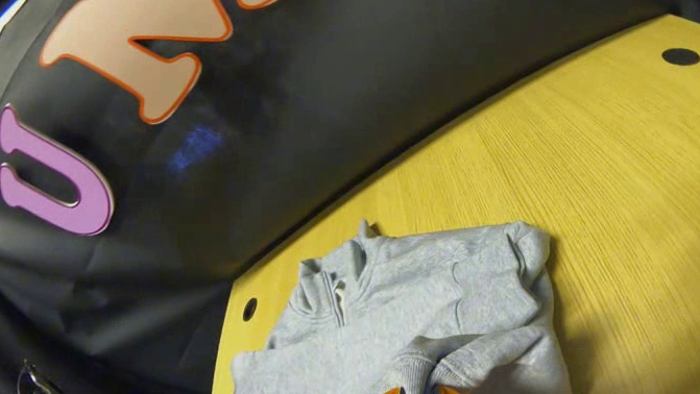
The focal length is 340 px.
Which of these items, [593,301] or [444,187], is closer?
[593,301]

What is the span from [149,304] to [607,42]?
1.043m

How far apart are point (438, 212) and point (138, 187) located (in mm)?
467

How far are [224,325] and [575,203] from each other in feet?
2.392

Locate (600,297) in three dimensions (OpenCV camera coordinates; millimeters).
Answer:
(181, 78, 182)

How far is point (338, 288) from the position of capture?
0.413 metres

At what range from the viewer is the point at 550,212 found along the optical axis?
0.269m

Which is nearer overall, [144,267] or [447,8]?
[447,8]

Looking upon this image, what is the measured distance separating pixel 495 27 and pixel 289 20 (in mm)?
244

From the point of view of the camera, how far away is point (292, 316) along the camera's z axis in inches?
17.17

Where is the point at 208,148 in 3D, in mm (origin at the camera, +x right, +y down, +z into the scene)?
(-207, -85, 453)

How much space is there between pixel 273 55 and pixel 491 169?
0.308 meters

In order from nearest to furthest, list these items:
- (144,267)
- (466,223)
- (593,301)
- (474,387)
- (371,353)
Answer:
(474,387) → (593,301) → (371,353) → (466,223) → (144,267)

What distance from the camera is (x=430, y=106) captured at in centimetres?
44.3

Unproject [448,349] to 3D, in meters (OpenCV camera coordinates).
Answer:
(0.045, 0.082, 0.138)

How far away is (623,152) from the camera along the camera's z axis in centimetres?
24.0

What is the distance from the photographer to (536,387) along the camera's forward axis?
129mm

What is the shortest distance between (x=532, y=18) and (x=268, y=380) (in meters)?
0.605

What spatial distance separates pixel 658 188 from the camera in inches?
7.54

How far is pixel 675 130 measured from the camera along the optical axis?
7.94 inches

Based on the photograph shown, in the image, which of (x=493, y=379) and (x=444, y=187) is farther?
(x=444, y=187)

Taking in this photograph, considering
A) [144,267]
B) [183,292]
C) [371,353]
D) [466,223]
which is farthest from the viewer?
[183,292]

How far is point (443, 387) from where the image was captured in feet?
0.376
